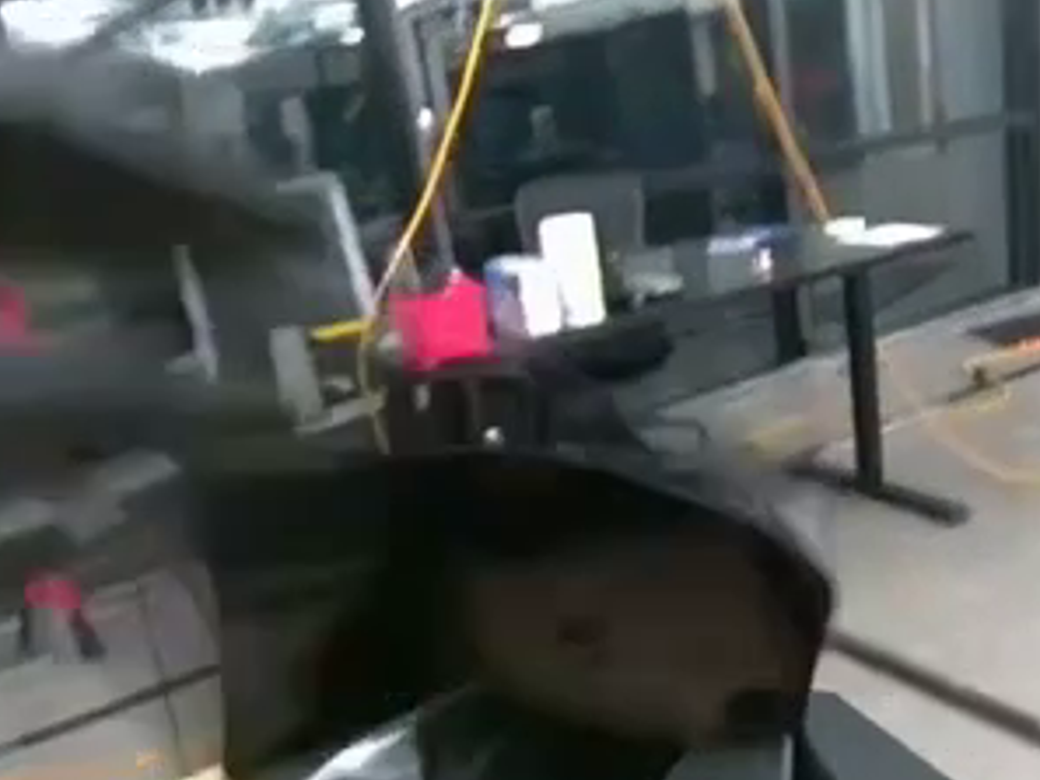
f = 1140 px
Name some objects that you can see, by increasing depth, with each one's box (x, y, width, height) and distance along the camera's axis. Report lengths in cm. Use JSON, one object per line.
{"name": "pink container", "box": [389, 273, 105, 98], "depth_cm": 232.7}
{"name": "white cylindrical container", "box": [487, 255, 77, 84], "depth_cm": 236.1}
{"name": "white cylindrical container", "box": [539, 213, 67, 116], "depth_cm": 241.4}
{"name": "black desk", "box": [539, 227, 431, 298], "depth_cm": 279.1}

